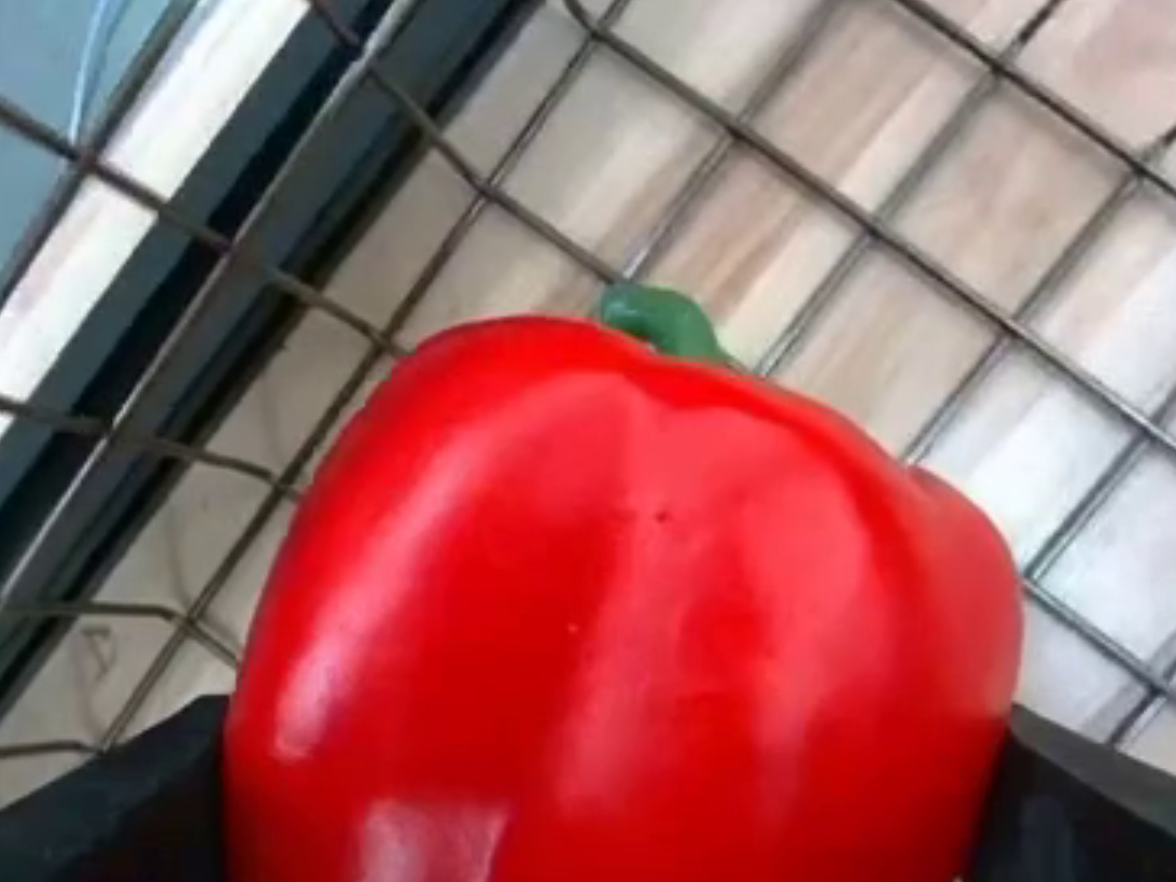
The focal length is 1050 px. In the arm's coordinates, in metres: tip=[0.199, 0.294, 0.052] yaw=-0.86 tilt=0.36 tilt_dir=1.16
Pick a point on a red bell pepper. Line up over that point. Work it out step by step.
Red bell pepper: pixel (628, 712)
Where the gripper would land: (600, 741)
Offset right in the picture: about 0.004 m
Offset up in the picture: about 0.007 m
Picture right, in the arm's axes = (cos(yaw), sin(yaw)) = (cos(-0.86), sin(-0.86)) = (0.652, -0.758)
Picture up, in the arm's axes = (-sin(yaw), cos(yaw)) = (0.758, 0.652)
Move = offset right * picture right + offset up * picture up = 0.004 * (0.652, -0.758) + 0.007 * (0.758, 0.652) = (0.008, 0.002) m
Target = tip + move = (0.199, 0.294) + (0.008, 0.002) = (0.207, 0.296) m
Distance to move = sqrt(0.008^2 + 0.002^2) = 0.008 m
Lined up already (within 0.02 m)? 0.008 < 0.02, so yes
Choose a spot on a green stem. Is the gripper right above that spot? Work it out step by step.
Green stem: pixel (663, 318)
Where the gripper would land: (600, 741)
Offset right in the picture: about 0.006 m
Offset up in the picture: about 0.046 m
Picture right, in the arm's axes = (cos(yaw), sin(yaw)) = (cos(-0.86), sin(-0.86)) = (0.652, -0.758)
Picture up, in the arm's axes = (-sin(yaw), cos(yaw)) = (0.758, 0.652)
Move = offset right * picture right + offset up * picture up = 0.006 * (0.652, -0.758) + 0.046 * (0.758, 0.652) = (0.039, 0.025) m
Target = tip + move = (0.199, 0.294) + (0.039, 0.025) = (0.238, 0.319) m
Distance to move = sqrt(0.039^2 + 0.025^2) = 0.046 m
Lined up (within 0.02 m)? 0.046 >= 0.02, so no
